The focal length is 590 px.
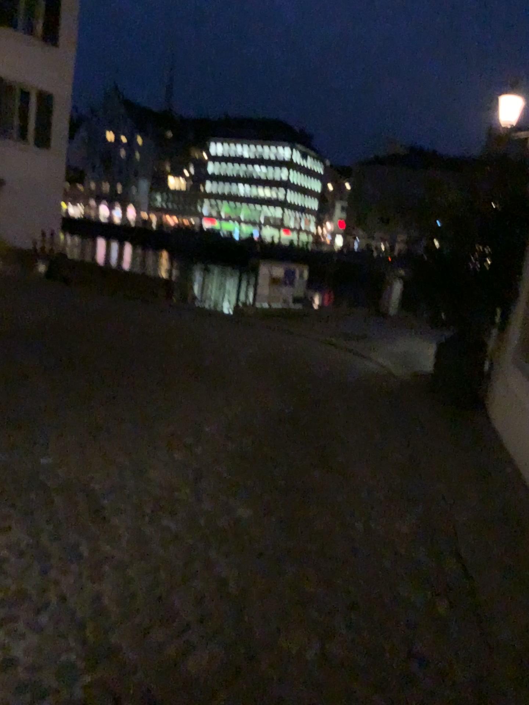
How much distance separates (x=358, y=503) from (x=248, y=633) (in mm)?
1497

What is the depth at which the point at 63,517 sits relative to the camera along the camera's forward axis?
2.73 metres

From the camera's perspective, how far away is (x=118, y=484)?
10.5 feet

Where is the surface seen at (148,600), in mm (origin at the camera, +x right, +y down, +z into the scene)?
(-428, 954, 2199)

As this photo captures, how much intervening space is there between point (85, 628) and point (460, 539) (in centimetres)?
205

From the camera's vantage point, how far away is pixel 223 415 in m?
4.90

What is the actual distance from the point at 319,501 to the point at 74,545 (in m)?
1.45

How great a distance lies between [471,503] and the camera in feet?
12.2

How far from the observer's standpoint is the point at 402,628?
7.50ft

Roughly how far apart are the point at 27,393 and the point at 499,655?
3683mm

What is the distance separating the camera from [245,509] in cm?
313

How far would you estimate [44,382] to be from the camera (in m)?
4.98

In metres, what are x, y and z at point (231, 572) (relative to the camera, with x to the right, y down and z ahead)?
(-0.14, 0.96, 2.48)

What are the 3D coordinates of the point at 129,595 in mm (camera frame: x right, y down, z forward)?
(-504, 940, 2215)

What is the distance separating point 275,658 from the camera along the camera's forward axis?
78.2 inches

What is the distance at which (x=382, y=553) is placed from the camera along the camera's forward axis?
2889 mm

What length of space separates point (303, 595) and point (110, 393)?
3.03m
